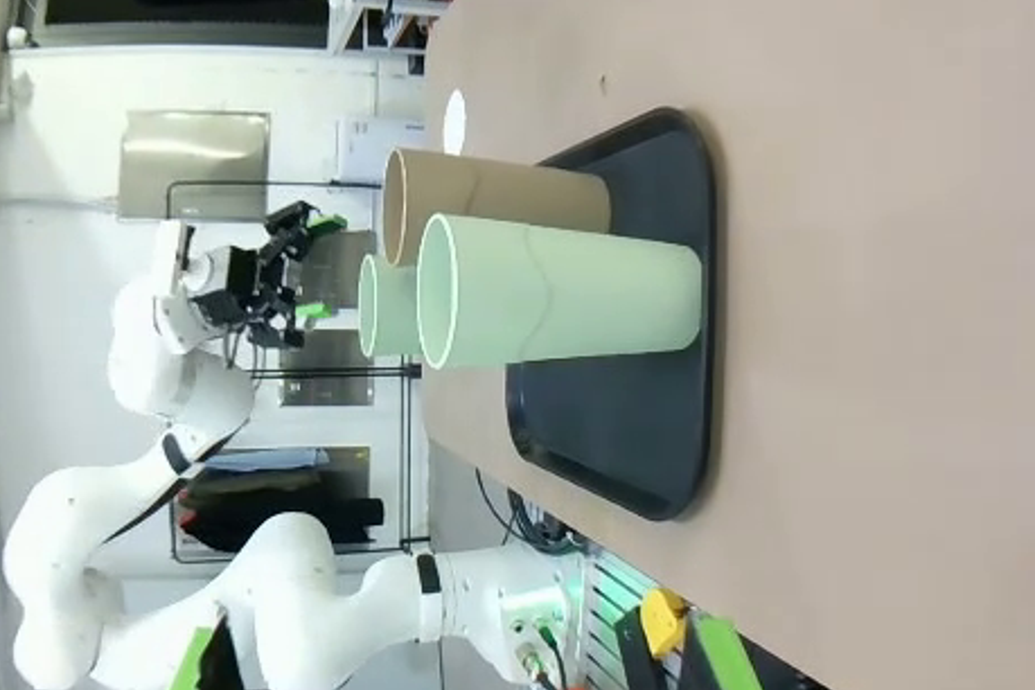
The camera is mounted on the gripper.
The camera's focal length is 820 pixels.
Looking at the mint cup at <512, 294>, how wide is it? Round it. Close to 0.07 m.
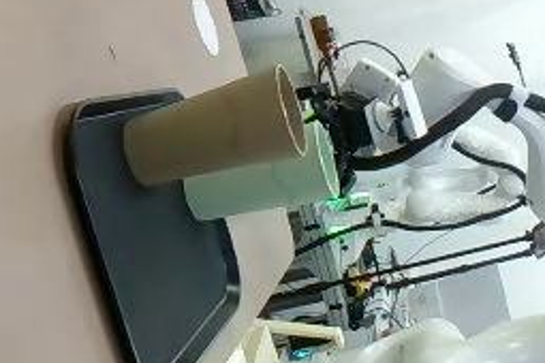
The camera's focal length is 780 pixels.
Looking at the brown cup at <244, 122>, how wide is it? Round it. Close to 0.07 m.
